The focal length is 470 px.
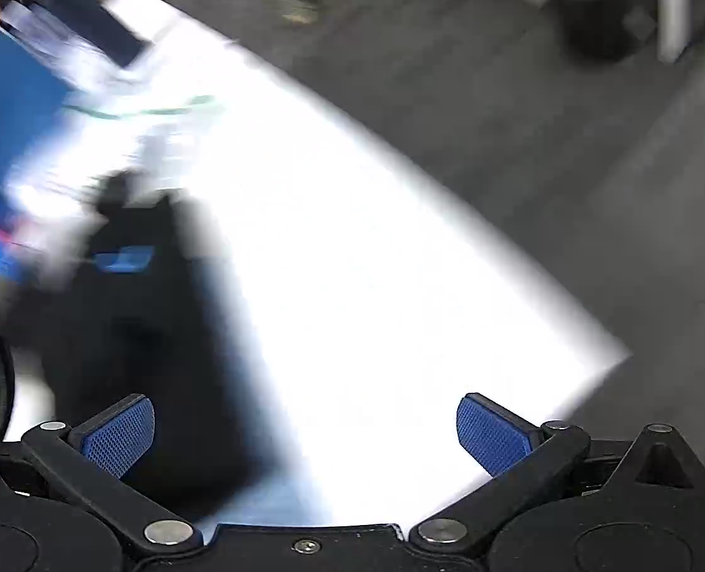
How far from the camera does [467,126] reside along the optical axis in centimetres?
120.6

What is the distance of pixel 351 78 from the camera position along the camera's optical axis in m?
1.53

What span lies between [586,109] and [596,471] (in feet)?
3.92

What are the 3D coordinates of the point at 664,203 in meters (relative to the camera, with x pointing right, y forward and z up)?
(0.692, 0.857, 0.179)

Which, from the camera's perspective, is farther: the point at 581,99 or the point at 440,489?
the point at 581,99

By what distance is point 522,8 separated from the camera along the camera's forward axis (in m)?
1.25

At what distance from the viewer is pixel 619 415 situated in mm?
773

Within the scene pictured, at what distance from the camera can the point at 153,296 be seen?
0.39 metres

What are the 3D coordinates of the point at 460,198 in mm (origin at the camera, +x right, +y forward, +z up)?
(271, 1138, 216)

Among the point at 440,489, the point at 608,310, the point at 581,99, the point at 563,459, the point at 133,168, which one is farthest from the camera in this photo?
the point at 581,99

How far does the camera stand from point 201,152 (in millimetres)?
456

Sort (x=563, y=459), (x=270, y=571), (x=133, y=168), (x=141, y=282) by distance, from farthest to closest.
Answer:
(x=133, y=168)
(x=141, y=282)
(x=563, y=459)
(x=270, y=571)

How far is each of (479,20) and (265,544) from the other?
161.4 cm

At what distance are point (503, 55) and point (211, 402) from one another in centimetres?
131.9

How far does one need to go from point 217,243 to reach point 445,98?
1.10 m

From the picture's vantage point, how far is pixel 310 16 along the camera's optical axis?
1841 millimetres

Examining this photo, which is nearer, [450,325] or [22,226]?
[450,325]

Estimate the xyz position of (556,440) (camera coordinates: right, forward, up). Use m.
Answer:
(0.045, 0.091, -0.033)

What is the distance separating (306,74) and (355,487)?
67.43 inches

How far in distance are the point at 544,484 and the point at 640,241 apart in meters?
0.99

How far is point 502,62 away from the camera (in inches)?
48.02

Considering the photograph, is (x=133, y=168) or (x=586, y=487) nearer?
(x=586, y=487)

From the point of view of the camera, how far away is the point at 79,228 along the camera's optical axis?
1.719 feet
